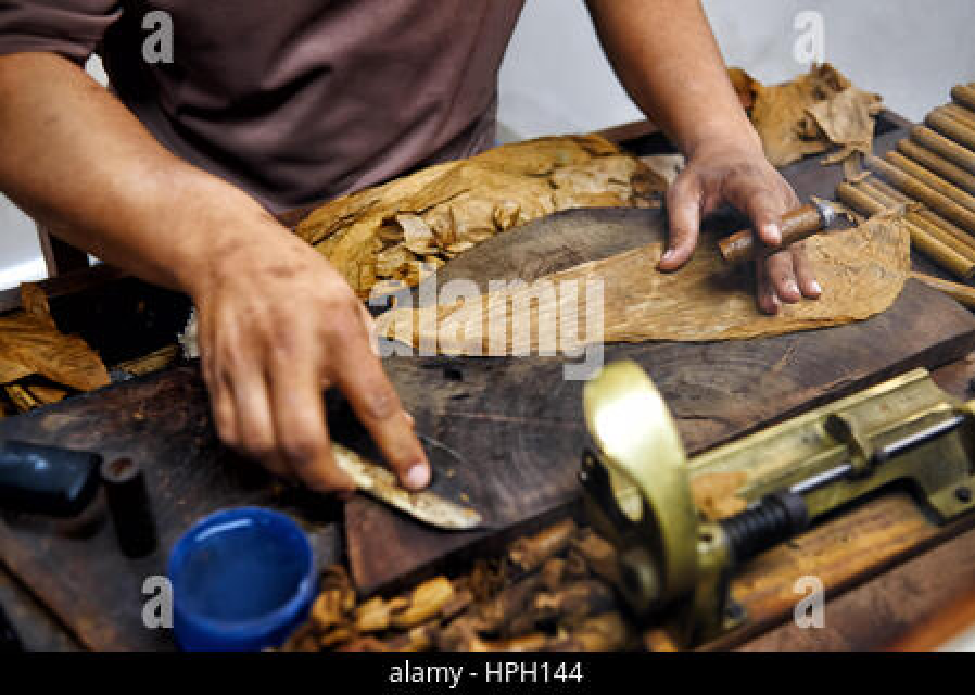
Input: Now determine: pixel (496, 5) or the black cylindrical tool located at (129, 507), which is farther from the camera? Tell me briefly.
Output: It would be pixel (496, 5).
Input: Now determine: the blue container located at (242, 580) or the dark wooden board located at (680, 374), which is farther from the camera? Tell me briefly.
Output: It would be the dark wooden board.
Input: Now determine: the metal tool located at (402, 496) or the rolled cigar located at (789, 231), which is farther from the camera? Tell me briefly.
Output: It would be the rolled cigar.
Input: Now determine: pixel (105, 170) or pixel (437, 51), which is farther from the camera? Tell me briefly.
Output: It would be pixel (437, 51).
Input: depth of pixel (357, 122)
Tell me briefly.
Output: Estimated at 104.1 centimeters.
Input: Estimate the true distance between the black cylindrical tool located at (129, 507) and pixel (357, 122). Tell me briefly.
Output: Just about 43.0 centimeters.
